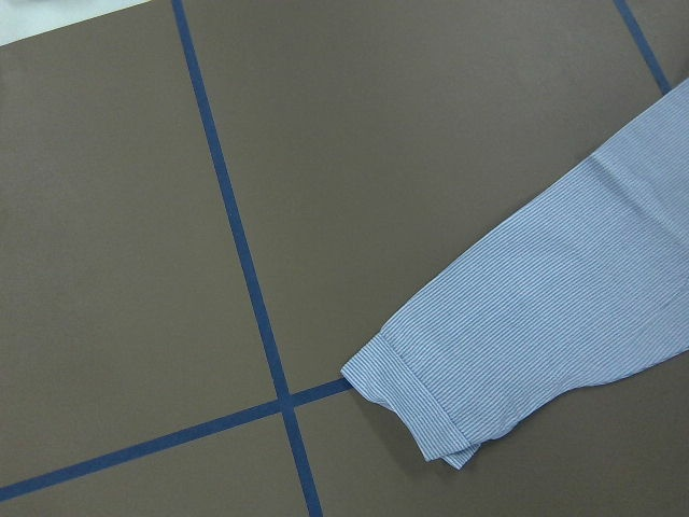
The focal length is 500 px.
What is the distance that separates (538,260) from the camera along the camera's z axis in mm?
413

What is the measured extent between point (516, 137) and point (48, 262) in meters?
0.417

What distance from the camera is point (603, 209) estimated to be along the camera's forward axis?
0.422 metres

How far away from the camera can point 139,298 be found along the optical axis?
0.416 m

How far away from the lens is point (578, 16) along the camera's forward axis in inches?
18.34

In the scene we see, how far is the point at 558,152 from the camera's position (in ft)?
1.432

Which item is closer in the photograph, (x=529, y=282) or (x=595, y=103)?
(x=529, y=282)

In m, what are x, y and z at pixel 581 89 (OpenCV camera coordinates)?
(0.213, -0.154, 0.449)

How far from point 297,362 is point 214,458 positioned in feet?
0.314

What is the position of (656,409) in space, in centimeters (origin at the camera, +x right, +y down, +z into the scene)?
(24.0, 11.5, 38.5)

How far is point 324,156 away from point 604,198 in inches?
9.51

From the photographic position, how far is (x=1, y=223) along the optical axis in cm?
43.4

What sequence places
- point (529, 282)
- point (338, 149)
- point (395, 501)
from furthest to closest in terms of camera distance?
point (338, 149) > point (529, 282) > point (395, 501)

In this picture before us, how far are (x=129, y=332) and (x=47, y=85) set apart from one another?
0.250 metres

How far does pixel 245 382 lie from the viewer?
15.68 inches

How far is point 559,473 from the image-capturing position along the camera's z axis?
0.377 meters

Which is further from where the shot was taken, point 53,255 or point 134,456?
point 53,255

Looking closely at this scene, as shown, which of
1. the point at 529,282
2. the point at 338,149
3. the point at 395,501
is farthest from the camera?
the point at 338,149

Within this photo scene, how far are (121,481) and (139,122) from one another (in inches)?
11.97

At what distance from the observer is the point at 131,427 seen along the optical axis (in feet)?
1.288

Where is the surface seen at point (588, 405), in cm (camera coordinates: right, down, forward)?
(18.9, 11.2, 38.8)

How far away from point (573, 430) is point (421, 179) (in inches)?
9.20

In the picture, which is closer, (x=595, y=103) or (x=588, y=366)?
(x=588, y=366)
